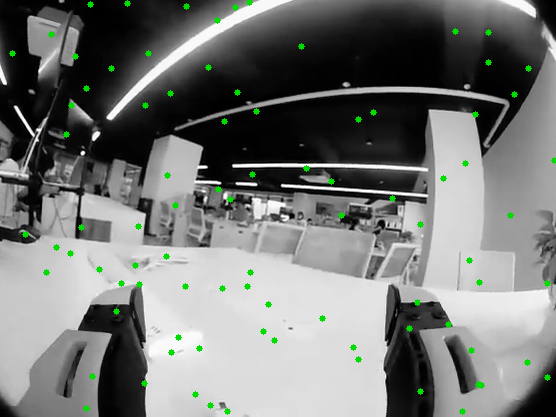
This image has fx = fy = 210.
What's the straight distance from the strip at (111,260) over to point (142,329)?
0.56 m or so.
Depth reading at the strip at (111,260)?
Roughly 0.45 m from the viewpoint.
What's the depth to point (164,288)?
Depth: 0.42 m.
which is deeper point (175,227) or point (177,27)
Point (175,227), it's more distant.
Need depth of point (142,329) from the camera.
It's about 0.08 m away.
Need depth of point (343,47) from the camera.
It's about 1.67 m away.
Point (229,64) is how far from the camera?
Estimated at 2.24 m.
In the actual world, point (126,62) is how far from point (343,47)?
About 3.04 m.
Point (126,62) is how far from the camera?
Estimated at 1.97 m.
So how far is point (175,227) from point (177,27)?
About 3.48 m, straight-line.
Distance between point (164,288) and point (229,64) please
Looks like 2.78 m.
